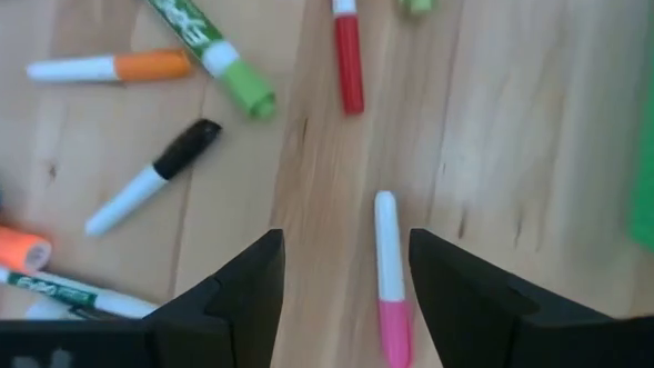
L/R offset from the fingertips to the orange marker at (159, 65) ... 8.6 cm to the left.
L/R offset from the fingertips to the pink-capped marker at (395, 331) ... 2.8 cm to the right.
TCP approach distance the pink-capped marker at (395, 331) ... 3.5 cm.
